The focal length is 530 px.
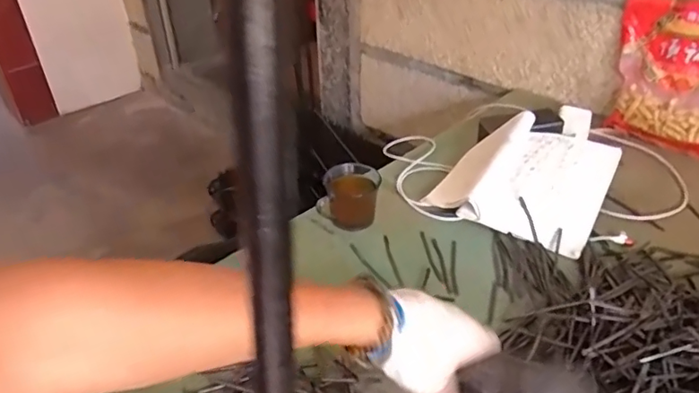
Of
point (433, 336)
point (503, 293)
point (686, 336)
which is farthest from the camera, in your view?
point (503, 293)

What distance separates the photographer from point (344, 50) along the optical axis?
4.819ft

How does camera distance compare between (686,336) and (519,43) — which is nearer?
(686,336)

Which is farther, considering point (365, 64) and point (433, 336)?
point (365, 64)

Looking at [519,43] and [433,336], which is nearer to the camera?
[433,336]

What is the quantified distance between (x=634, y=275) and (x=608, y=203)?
0.147 m

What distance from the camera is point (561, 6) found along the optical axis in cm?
97.9

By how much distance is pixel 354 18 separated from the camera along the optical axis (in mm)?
1399

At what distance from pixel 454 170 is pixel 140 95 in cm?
208.4

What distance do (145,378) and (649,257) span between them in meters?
0.624

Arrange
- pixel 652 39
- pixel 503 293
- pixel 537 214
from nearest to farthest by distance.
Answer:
pixel 503 293
pixel 537 214
pixel 652 39

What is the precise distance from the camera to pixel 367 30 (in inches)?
54.79

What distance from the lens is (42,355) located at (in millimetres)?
245

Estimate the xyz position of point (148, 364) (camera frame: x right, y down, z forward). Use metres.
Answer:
(-0.107, 0.089, 0.283)

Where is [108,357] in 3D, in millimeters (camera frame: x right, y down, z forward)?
(-120, 81, 267)

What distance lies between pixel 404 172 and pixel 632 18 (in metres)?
0.475

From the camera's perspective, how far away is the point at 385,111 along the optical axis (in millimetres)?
1454

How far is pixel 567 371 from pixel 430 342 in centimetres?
21.1

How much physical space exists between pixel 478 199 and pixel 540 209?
0.085 meters

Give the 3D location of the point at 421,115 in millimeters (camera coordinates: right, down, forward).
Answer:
(189, -213, 1398)

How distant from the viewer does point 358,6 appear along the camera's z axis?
1.352m

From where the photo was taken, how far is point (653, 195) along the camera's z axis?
0.776 m

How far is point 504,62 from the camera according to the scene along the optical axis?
1097 mm
